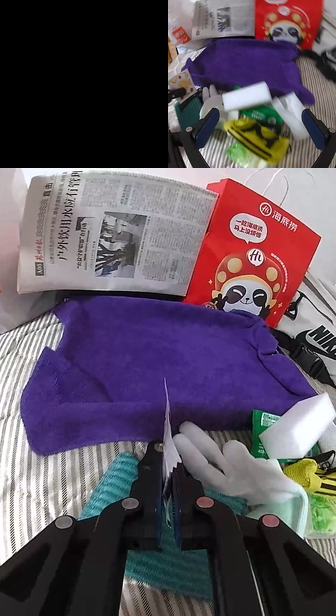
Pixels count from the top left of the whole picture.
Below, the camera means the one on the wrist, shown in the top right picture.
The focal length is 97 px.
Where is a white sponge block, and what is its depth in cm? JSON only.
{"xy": [246, 96], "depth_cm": 15.3}
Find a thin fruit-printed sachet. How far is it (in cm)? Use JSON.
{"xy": [181, 84], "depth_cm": 17.0}
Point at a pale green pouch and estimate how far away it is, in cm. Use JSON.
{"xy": [246, 159], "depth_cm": 12.1}
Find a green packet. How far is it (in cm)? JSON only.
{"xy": [263, 113], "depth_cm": 19.7}
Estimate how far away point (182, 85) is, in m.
0.171
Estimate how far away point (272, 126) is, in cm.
16.0
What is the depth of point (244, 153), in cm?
12.8
